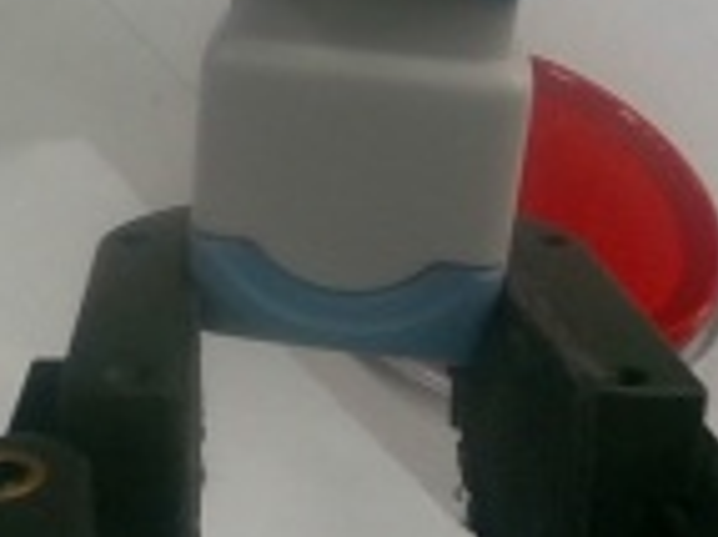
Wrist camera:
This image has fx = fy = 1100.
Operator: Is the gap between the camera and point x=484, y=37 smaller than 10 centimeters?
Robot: Yes
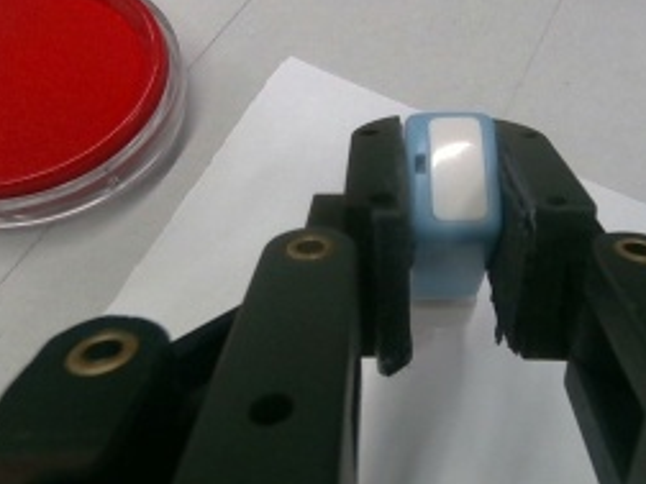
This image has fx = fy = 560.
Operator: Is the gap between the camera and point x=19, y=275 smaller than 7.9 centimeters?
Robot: No
